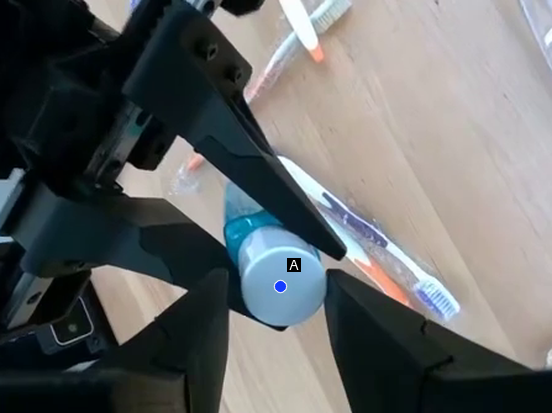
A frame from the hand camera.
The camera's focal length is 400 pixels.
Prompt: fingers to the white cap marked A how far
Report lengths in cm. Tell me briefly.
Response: roughly 0.2cm

